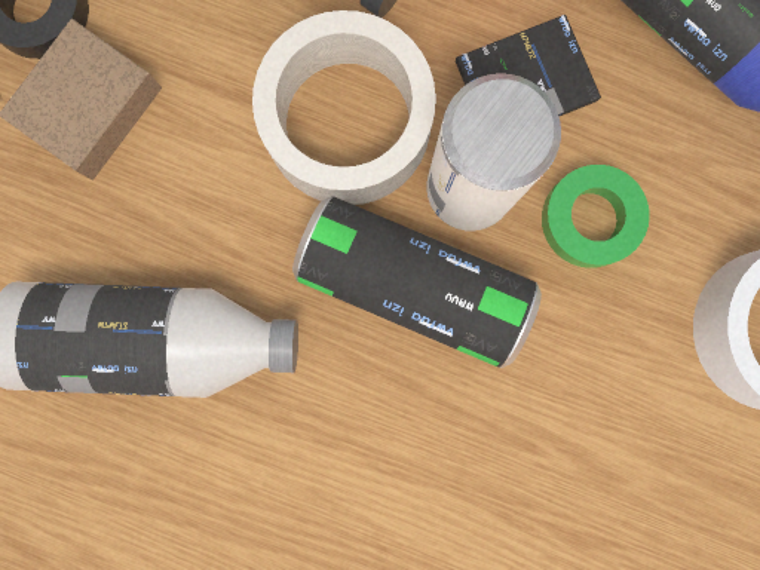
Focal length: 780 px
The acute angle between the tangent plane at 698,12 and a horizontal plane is 47 deg.
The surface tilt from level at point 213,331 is 32 deg.
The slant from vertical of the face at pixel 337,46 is 0 deg.
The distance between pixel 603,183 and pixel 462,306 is 11.9 cm.
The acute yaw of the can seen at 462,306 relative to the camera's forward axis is 63 deg.
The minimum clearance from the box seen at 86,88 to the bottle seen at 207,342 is 6.5 cm.
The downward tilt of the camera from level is 86 deg.
